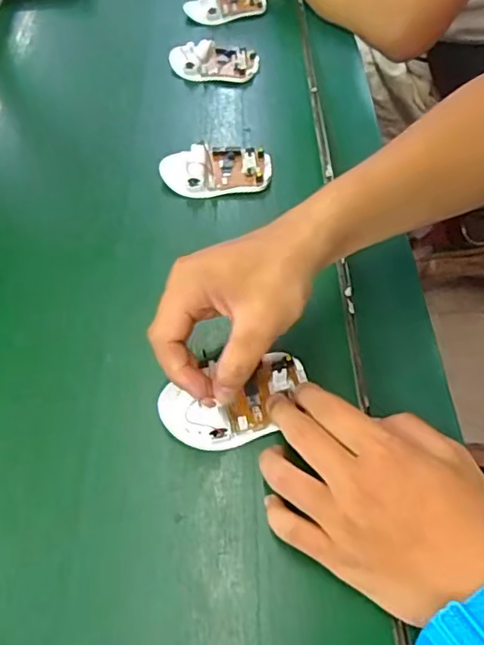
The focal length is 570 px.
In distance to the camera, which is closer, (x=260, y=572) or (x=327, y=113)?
(x=260, y=572)

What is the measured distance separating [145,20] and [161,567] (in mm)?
651

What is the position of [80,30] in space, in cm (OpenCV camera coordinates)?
(-20.7, -37.5, 68.3)

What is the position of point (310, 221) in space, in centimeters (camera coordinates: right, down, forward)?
(3.9, -6.0, 33.3)

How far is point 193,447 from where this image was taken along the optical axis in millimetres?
371

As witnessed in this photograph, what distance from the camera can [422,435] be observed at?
1.087 ft

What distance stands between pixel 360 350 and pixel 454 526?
0.15 meters

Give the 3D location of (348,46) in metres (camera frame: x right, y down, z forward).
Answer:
(0.119, -0.312, 0.630)

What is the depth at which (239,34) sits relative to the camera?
0.63 metres

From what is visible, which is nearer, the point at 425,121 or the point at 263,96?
the point at 425,121

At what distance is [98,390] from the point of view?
0.42 metres

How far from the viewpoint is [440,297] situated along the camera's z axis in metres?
1.37

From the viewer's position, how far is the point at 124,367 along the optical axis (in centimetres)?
42.5

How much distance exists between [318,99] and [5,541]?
480 millimetres

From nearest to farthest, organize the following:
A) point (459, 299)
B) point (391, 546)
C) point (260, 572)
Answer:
point (391, 546)
point (260, 572)
point (459, 299)

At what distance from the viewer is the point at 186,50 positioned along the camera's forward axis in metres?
0.59

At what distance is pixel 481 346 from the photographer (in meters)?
1.28

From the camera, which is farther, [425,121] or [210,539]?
[425,121]

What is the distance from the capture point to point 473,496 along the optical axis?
29.5cm

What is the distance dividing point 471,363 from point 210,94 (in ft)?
2.94

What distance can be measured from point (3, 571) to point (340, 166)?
1.352 feet

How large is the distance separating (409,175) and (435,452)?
0.538 feet

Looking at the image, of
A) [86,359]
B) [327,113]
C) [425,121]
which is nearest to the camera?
[425,121]
